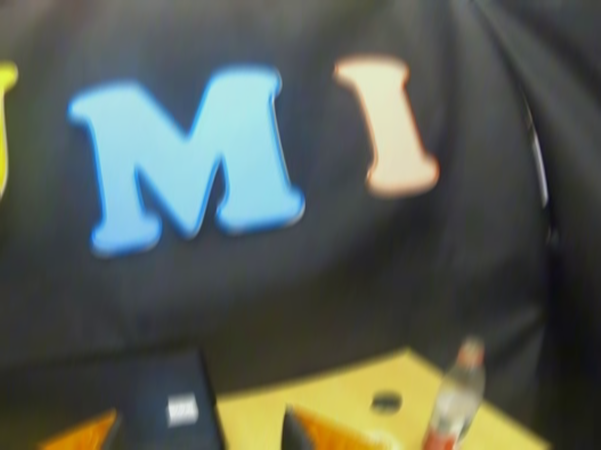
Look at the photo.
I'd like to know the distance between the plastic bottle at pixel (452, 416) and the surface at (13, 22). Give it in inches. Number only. 37.4
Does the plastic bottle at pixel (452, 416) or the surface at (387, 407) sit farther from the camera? surface at (387, 407)
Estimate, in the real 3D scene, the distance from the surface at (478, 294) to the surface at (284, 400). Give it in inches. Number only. 19.3
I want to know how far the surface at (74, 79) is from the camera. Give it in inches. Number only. 18.1
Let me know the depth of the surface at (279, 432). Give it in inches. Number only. 18.6
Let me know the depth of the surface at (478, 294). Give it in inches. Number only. 29.0
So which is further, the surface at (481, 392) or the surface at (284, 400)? surface at (284, 400)
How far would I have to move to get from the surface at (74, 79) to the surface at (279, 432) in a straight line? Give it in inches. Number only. 28.0
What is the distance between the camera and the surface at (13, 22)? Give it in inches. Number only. 15.8
